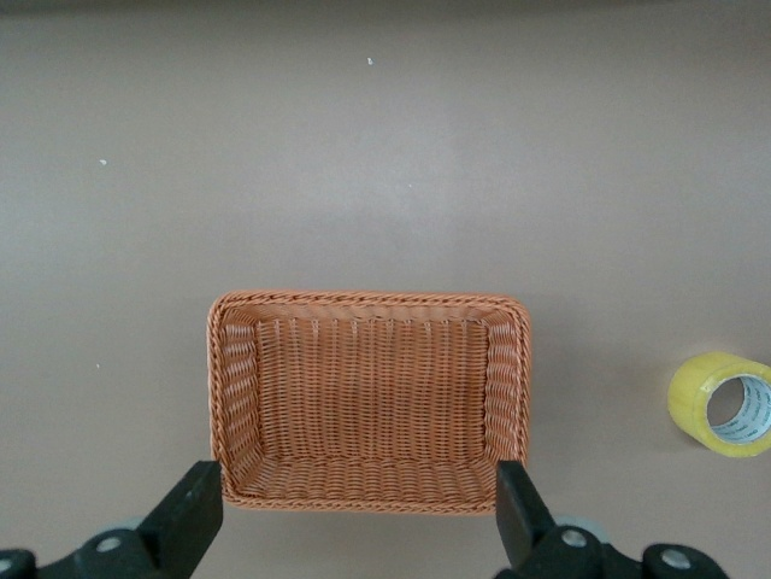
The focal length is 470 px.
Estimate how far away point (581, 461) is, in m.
0.57
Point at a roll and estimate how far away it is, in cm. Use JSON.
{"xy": [745, 434], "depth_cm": 53.5}
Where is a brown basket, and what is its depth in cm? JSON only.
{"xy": [357, 401], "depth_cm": 55.7}
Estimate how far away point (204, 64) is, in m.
0.53
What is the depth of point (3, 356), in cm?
56.9
